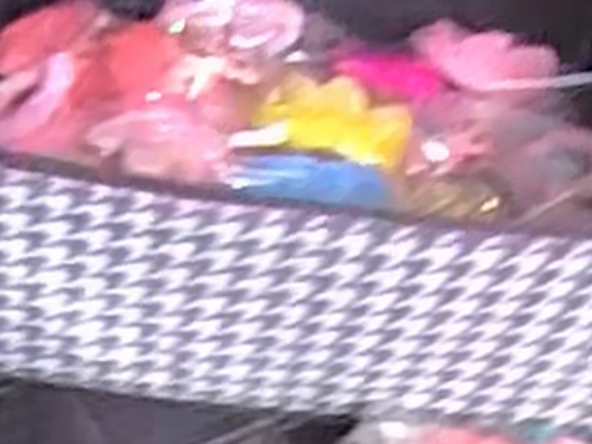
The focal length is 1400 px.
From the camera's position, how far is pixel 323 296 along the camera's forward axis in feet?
2.271

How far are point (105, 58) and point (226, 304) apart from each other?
0.226 metres

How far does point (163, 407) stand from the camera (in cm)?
78.4

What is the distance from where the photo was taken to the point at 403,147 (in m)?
0.817

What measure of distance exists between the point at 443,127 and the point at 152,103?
0.178 meters

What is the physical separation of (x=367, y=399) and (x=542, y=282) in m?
0.134

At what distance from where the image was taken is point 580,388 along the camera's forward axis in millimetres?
767

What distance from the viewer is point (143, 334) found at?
0.727 m

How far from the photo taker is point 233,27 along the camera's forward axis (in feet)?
2.905

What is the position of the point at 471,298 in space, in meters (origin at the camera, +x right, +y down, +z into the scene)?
(0.082, 0.036, 0.695)

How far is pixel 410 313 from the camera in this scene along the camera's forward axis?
27.77 inches

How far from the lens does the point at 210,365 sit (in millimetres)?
748

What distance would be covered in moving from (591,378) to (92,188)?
0.286 metres

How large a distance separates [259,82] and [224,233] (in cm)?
19.7

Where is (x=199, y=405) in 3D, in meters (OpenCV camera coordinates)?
(-0.054, 0.101, 0.781)

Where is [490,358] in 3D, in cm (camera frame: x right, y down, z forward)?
(9.6, 6.9, 74.0)

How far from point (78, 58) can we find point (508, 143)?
0.879 ft

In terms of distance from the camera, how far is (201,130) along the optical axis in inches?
32.04
